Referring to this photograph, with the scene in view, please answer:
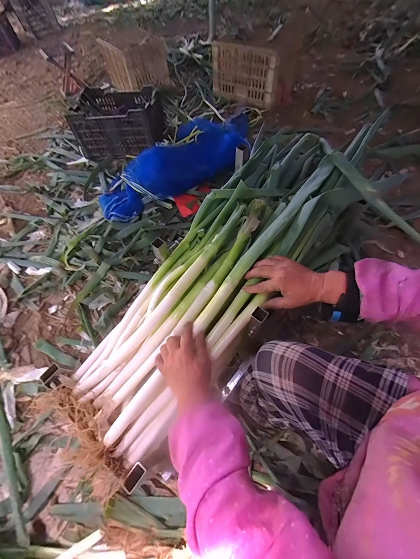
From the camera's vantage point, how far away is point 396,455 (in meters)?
0.210

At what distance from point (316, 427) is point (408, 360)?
67.1 centimetres

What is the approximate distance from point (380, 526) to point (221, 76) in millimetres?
2280

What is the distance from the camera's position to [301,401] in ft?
1.147

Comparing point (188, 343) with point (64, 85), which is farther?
point (64, 85)

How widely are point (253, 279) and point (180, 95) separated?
1.998 meters

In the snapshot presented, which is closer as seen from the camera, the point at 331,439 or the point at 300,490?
the point at 331,439

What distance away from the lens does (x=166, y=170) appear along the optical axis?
1.333 meters

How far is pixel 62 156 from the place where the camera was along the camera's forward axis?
1.481 meters

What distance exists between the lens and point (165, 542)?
1.857ft

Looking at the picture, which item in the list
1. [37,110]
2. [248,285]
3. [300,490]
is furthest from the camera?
[37,110]

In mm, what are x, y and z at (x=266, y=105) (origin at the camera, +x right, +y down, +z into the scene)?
(418, -1286, 1786)

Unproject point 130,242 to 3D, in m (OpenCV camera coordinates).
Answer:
(-0.343, -0.158, 1.040)

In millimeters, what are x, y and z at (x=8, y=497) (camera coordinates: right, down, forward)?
(-547, 592, 658)

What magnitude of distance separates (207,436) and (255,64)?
2.035m

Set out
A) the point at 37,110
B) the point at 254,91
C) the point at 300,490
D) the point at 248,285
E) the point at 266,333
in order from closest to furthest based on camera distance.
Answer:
the point at 248,285 → the point at 300,490 → the point at 266,333 → the point at 254,91 → the point at 37,110

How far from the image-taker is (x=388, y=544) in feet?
0.588

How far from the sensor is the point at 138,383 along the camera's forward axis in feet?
1.645

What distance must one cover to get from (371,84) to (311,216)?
2407 millimetres

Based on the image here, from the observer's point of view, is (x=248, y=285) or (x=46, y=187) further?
(x=46, y=187)

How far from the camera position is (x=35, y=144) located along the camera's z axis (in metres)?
1.604

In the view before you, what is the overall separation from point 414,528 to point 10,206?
67.63 inches

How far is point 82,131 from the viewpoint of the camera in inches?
53.13
